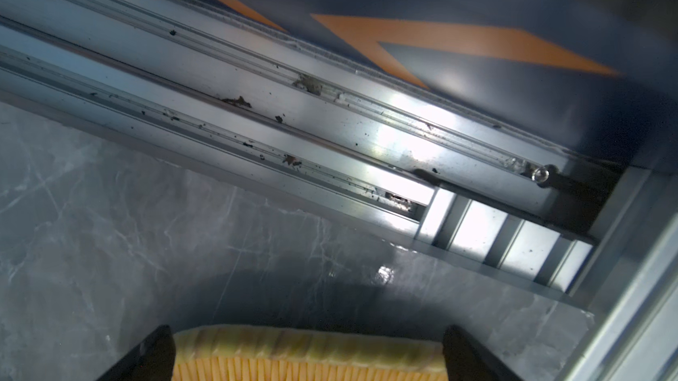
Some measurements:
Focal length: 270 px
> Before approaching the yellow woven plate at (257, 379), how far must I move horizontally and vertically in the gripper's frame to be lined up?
The alignment correction needed for the yellow woven plate at (257, 379) in the gripper frame is 2.1 cm left and 3.9 cm down.
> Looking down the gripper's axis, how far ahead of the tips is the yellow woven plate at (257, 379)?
1.0 cm or so.
